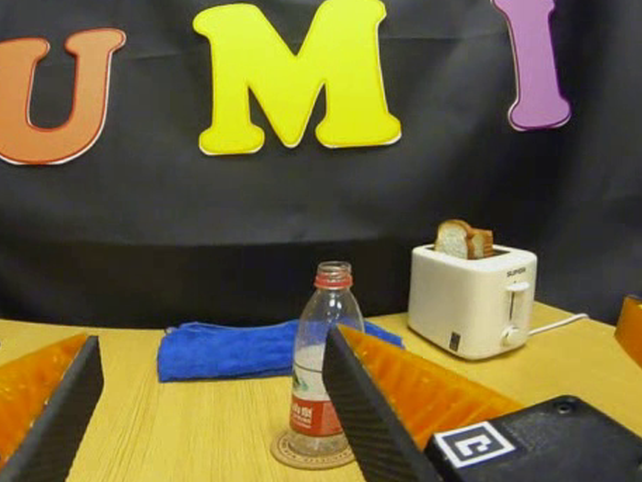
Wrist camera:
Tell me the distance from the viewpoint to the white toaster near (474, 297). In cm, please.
55.7 cm

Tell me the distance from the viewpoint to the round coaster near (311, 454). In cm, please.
38.9 cm

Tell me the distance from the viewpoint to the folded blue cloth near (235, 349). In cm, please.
62.6 cm

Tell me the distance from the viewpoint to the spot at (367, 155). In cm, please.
74.8 cm

